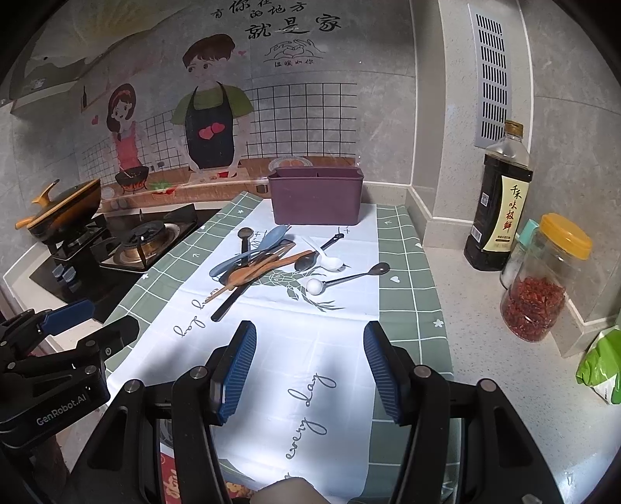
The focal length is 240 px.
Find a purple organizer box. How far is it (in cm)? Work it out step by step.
Position in the image: (309, 195)
Opposite edges: (271, 196), (360, 196)
Span in the image = 360 - 271 = 89 px
Real span ≈ 17.9 cm
Depth = focal length * real span / span in the image = 240 * 17.9 / 89 = 48.3 cm
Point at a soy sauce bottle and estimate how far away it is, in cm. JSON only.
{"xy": [503, 221], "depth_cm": 29.2}
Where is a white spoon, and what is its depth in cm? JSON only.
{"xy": [328, 263], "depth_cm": 37.9}
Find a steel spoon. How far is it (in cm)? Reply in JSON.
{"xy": [315, 286], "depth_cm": 32.2}
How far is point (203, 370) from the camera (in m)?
0.075
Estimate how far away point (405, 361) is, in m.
0.081
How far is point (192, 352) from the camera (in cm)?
24.5
